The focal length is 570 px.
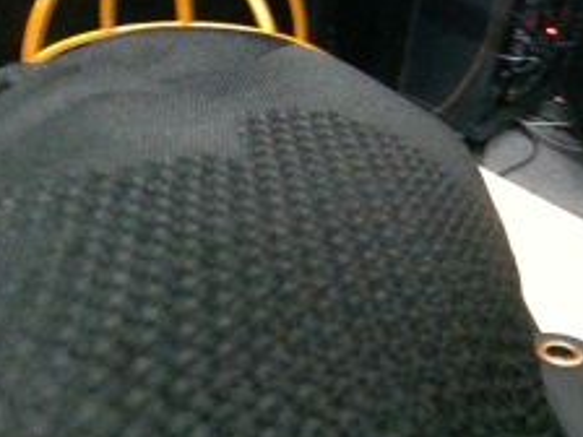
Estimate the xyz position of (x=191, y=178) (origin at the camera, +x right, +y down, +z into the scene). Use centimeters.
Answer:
(-1.1, -0.4, 6.5)

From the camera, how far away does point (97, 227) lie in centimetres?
6.0

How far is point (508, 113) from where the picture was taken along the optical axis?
192.8 cm

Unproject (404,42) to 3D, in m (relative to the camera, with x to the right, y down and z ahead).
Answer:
(0.318, -0.489, 1.561)

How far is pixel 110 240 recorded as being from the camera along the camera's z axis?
2.32 inches

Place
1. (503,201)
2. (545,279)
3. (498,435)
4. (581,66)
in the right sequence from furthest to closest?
(581,66) > (503,201) > (545,279) > (498,435)

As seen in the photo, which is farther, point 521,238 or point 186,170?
point 521,238

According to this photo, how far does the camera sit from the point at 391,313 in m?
0.059

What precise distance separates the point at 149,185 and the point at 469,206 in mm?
40

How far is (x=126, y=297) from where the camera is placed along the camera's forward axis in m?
0.055

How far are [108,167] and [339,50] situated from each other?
5.688 ft

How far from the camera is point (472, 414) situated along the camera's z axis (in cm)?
5.8

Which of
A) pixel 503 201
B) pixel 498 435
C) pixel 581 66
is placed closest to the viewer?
pixel 498 435

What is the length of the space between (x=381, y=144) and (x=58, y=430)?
0.048 metres

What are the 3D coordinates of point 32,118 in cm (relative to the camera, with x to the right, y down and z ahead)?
(-3.2, -1.2, 7.6)

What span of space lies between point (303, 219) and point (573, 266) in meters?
0.485

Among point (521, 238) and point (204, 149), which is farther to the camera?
point (521, 238)

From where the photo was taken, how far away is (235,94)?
79 mm

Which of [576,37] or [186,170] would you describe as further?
[576,37]

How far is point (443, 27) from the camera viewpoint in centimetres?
155.9

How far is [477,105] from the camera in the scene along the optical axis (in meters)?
1.689

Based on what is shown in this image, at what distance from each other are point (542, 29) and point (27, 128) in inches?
85.31

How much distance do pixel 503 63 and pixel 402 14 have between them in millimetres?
451
